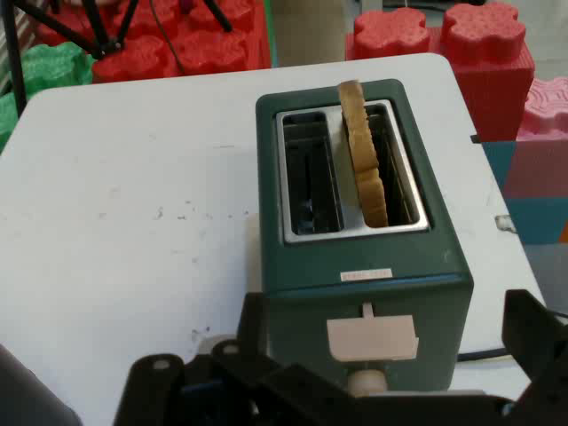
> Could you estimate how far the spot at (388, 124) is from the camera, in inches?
about 15.5 inches
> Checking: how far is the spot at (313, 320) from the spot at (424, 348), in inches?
about 3.3 inches
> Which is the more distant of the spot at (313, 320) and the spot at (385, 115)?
the spot at (385, 115)
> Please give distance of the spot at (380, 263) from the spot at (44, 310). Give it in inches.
about 13.5 inches
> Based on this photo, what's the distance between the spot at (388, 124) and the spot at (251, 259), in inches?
about 7.8 inches
